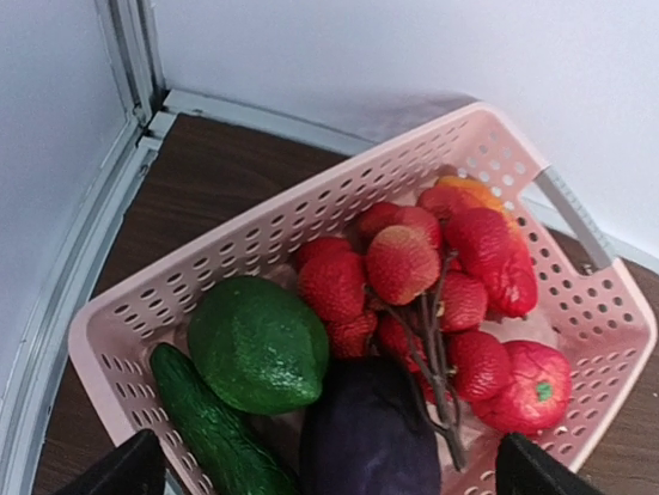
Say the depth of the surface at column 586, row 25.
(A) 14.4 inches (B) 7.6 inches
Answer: B
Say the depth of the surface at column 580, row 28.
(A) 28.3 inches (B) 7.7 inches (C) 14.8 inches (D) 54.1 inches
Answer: B
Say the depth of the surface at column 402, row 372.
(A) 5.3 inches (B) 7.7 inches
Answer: B
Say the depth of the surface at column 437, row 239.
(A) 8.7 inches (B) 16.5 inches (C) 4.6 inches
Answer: A
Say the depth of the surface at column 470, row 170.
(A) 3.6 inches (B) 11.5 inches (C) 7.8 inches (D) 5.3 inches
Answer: B
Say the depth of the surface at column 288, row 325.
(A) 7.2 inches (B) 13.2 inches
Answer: A
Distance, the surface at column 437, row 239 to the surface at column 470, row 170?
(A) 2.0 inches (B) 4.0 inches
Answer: B
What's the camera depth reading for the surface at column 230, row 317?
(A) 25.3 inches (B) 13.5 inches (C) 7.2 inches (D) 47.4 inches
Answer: C
